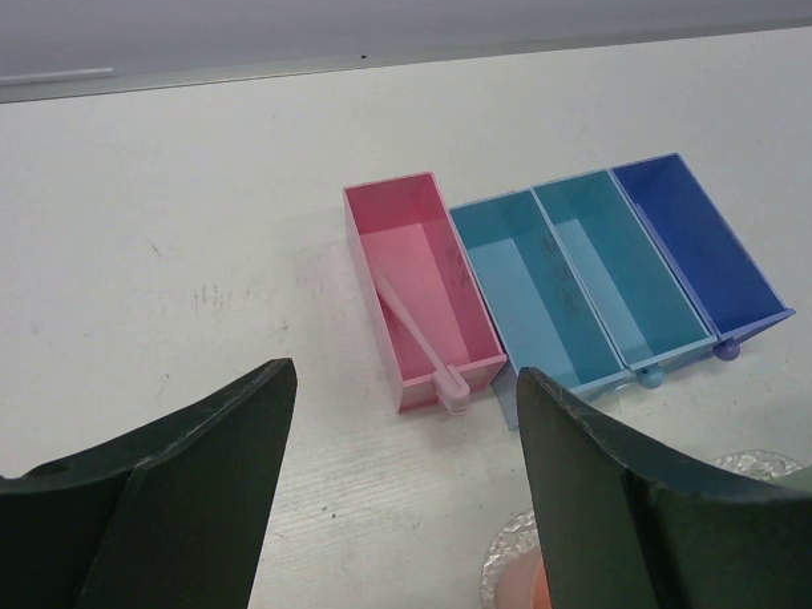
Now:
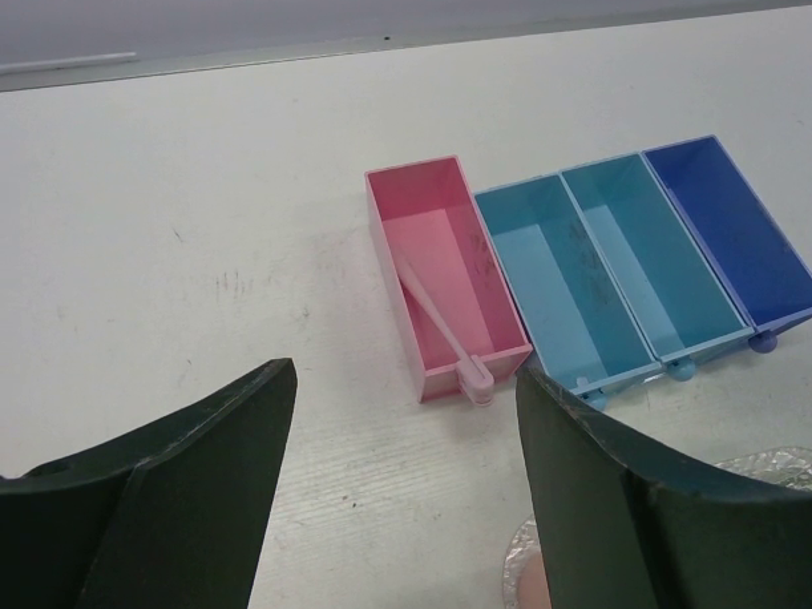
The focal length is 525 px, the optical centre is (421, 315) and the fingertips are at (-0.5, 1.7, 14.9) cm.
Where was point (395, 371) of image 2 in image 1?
[373, 383]
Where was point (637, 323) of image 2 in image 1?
[607, 333]
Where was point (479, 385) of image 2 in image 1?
[456, 394]
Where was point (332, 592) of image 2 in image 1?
[312, 603]
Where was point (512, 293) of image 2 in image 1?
[487, 304]
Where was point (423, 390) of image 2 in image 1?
[401, 400]
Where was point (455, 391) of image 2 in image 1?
[432, 401]
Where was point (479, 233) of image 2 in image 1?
[454, 247]
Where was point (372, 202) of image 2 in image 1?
[350, 217]
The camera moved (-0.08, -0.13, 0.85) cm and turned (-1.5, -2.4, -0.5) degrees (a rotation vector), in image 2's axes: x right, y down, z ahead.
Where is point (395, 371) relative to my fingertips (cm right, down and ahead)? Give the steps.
Same point in image 1: (373, 383)
Lens distortion: small
Without the rotation = (373, 383) rotated by (1.5, 2.4, 0.5) degrees = (395, 369)
Shift in y = 369 - 371 = -2 px, too small to triangulate
Depth: about 40.9 cm
Right of the camera = (x - centre x) * depth / focal length = (395 - 421) * 40.9 / 525 = -2.0 cm
Down from the camera = (y - centre y) * depth / focal length = (371 - 315) * 40.9 / 525 = 4.4 cm
Offset = (right, down, depth) - fingertips = (-2.0, 4.4, 40.9) - (-0.5, 1.7, 14.9) = (-1.5, 2.7, 26.0) cm
Between the fingers? no
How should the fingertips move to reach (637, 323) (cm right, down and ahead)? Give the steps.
Same point in image 1: (607, 333)
Lens distortion: small
Without the rotation = (607, 333) rotated by (1.5, 2.4, 0.5) degrees = (632, 321)
Shift in x = 632 - 637 = -5 px, too small to triangulate
Depth: about 35.7 cm
Right of the camera = (x - centre x) * depth / focal length = (637 - 421) * 35.7 / 525 = 14.7 cm
Down from the camera = (y - centre y) * depth / focal length = (323 - 315) * 35.7 / 525 = 0.5 cm
Offset = (right, down, depth) - fingertips = (14.7, 0.5, 35.7) - (-0.5, 1.7, 14.9) = (15.2, -1.2, 20.8) cm
Between the fingers? no
